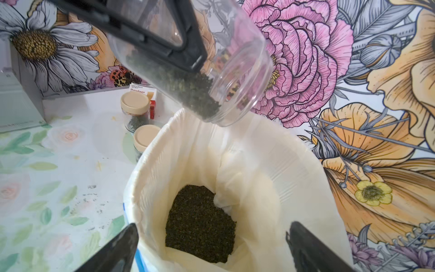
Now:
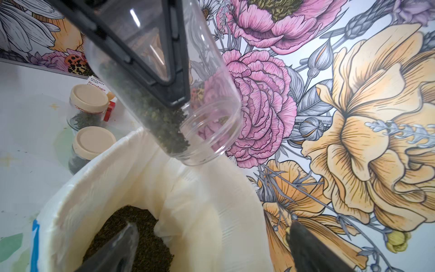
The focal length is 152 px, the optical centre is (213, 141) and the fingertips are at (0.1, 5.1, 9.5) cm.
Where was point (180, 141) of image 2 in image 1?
[211, 103]
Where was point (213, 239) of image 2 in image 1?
[271, 203]
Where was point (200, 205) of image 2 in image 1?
[251, 174]
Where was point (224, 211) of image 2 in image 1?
[277, 176]
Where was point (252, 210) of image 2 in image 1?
[308, 168]
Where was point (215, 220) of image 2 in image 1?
[269, 186]
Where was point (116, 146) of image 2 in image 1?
[160, 134]
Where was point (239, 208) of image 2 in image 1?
[293, 169]
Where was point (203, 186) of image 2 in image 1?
[250, 155]
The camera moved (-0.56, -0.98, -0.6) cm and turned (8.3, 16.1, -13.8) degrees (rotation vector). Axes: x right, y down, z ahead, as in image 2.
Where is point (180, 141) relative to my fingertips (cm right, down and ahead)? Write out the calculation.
In image 1: (211, 103)
Lens distortion: small, but non-square pixels can throw off triangulation
Depth by eye: about 10.9 cm
Right of the camera = (x - centre x) * depth / focal length = (180 - 213) * 10.9 / 152 = -2.4 cm
Down from the camera = (y - centre y) * depth / focal length = (141 - 141) * 10.9 / 152 = 0.0 cm
Offset = (right, down, depth) - fingertips = (-2.4, 0.0, 10.9) - (0.1, 5.1, 9.5) = (-2.5, -5.1, 1.4) cm
Between the fingers? no
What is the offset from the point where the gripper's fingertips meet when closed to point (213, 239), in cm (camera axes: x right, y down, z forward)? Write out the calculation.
In image 1: (271, 203)
Lens distortion: small
With the camera's turn undone = (271, 203) rotated by (-8.3, -16.1, 13.8) degrees = (209, 234)
Parallax in y = 234 - 239 = -5 px, too small to triangulate
Depth by eye: about 30.3 cm
Right of the camera: about 0.1 cm
Down from the camera: about 18.0 cm
Offset = (right, down, depth) - fingertips = (0.1, 18.0, 30.3) - (0.1, 5.1, 9.5) = (0.0, 12.9, 20.8) cm
Between the fingers? no
